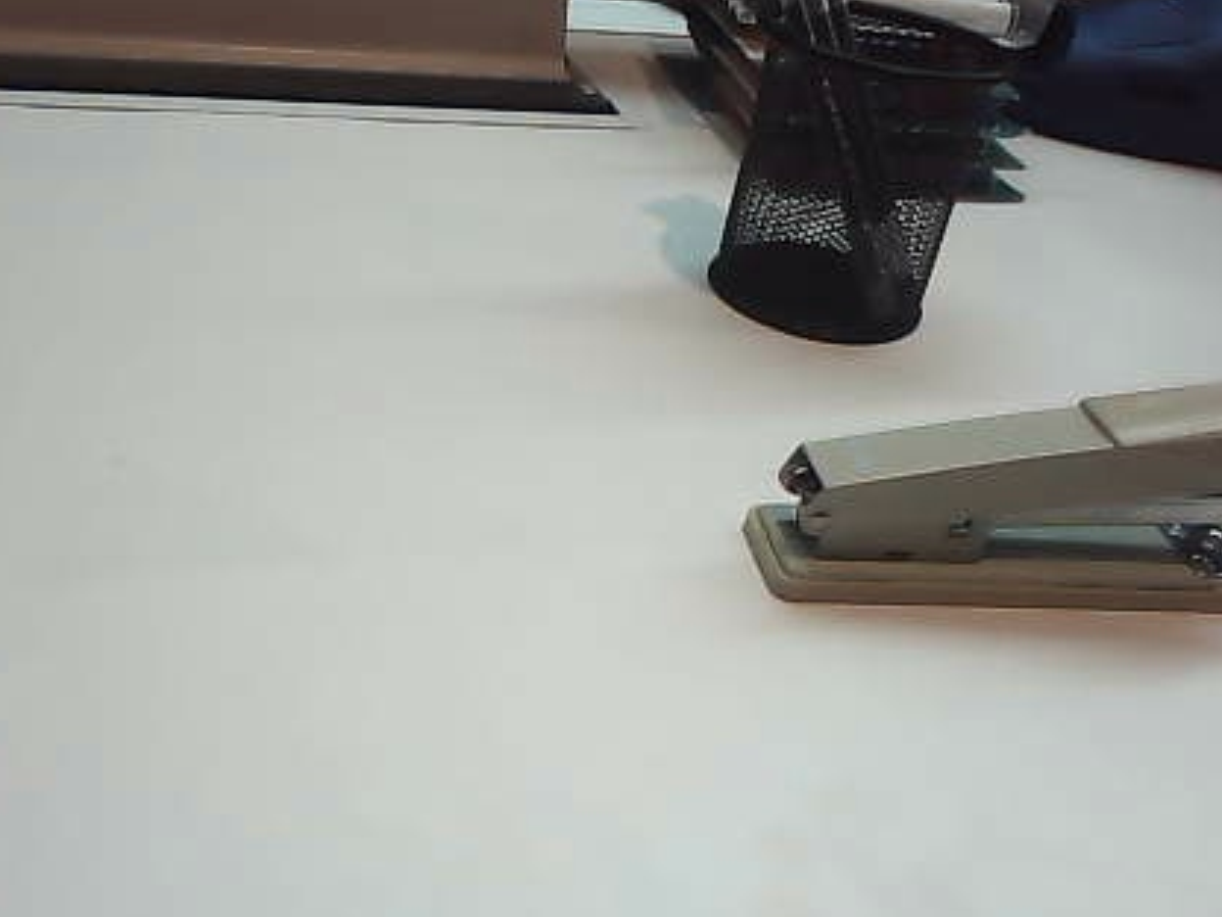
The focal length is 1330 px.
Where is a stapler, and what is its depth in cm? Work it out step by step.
Position in the image: (1117, 501)
Opposite edges: (1041, 412), (1041, 603)
Apparent size = 603 - 412 = 191 px
Physical size ≈ 5.2 cm
Depth = focal length · physical size / apparent size = 1330 · 5.2 / 191 = 36.2 cm
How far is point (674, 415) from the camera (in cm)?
42.8
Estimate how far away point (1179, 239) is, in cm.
62.3
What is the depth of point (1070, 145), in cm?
72.4
